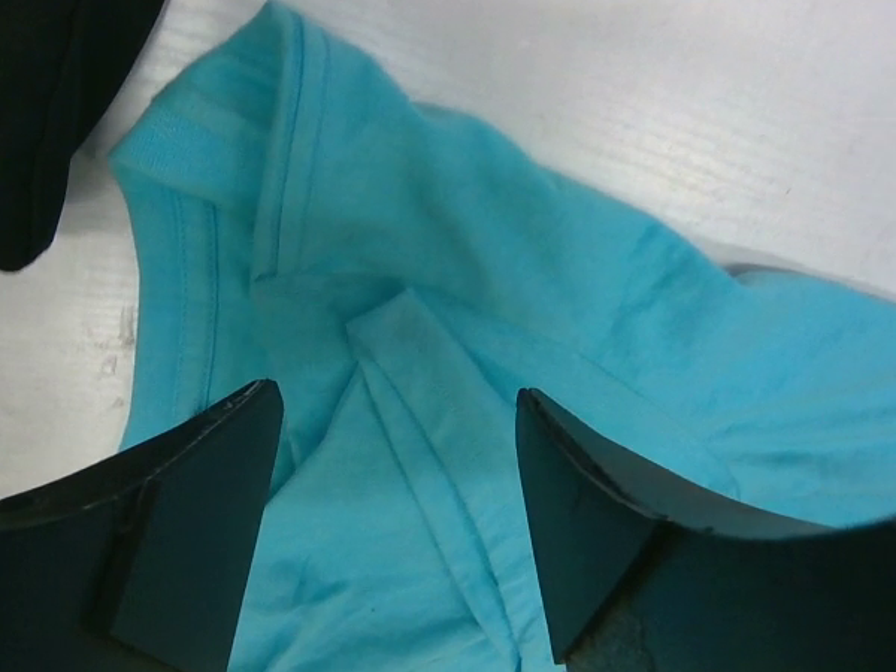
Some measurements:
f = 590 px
1. In this gripper-camera shot, is the turquoise cloth at (350,242) positioned more than 0.024 metres from the fingertips, measured point to point?
[A] No
[B] Yes
[B]
2. Determine whether the gripper fingers lie to the left or right of the black cloth at (41,42) in image coordinates.
[A] right
[B] left
[A]
3. Measured from the turquoise cloth at (350,242), is the black cloth at (41,42) up or down in the camera frame?
[A] up
[B] down
[A]
